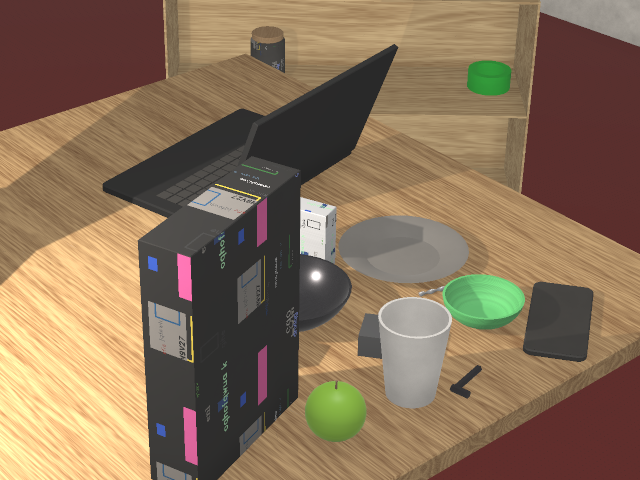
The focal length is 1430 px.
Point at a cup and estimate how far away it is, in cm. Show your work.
Pixel: (411, 354)
Endpoints: (415, 297), (415, 407)
Size in pixels = 407 - 297 = 110 px
True size: about 11.9 cm
Depth = focal length * true size / size in pixels = 1430 * 11.9 / 110 = 154.7 cm
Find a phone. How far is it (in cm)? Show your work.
Pixel: (559, 322)
Endpoints: (528, 317), (589, 325)
Size in pixels = sqrt((589 - 528)^2 + (325 - 317)^2) = 62 px
True size: about 7.1 cm
Depth = focal length * true size / size in pixels = 1430 * 7.1 / 62 = 163.8 cm
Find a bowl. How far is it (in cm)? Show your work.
Pixel: (483, 301)
Endpoints: (443, 297), (522, 306)
Size in pixels = sqrt((522 - 443)^2 + (306 - 297)^2) = 80 px
True size: about 9.5 cm
Depth = focal length * true size / size in pixels = 1430 * 9.5 / 80 = 169.8 cm
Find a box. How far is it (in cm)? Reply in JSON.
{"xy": [221, 320], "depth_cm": 135.9}
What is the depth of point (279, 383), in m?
1.512
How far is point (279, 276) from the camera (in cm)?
144.2
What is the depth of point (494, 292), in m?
1.727
